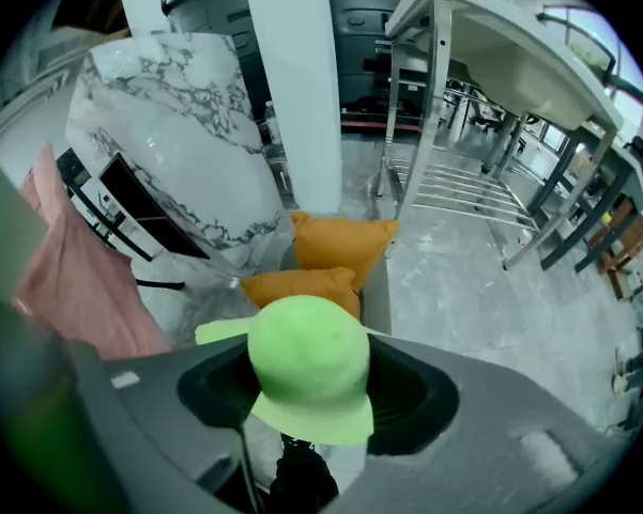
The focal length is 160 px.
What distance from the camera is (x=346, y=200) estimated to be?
86.2 cm

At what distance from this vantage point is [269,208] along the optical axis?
0.705 metres

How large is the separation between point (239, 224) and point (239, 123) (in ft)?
1.162

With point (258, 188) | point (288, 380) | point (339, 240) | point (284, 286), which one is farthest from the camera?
point (258, 188)

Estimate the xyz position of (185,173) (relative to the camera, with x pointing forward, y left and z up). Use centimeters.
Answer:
(28.3, 31.9, 19.7)

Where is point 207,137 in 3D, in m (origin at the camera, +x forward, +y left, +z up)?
(0.311, 0.301, 0.319)

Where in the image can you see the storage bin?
(378, 299)

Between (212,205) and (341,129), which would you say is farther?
(341,129)

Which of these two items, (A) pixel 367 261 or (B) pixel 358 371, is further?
(A) pixel 367 261

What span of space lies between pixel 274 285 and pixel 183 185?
33.1cm

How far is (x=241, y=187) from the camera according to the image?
49.7cm

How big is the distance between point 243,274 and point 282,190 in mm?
455

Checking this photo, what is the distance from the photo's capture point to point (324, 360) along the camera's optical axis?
0.062m

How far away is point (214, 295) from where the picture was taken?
607 millimetres

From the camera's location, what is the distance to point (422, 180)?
34.4 centimetres

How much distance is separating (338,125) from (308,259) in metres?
0.560

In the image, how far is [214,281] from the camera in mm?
645

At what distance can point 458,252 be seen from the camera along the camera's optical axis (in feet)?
2.021
